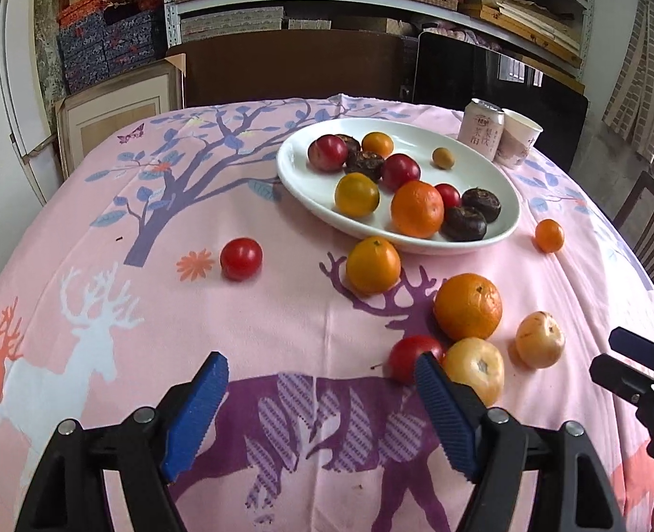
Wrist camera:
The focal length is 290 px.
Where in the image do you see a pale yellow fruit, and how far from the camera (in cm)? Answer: column 477, row 365, 14 centimetres
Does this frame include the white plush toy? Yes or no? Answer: no
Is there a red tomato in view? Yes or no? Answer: yes
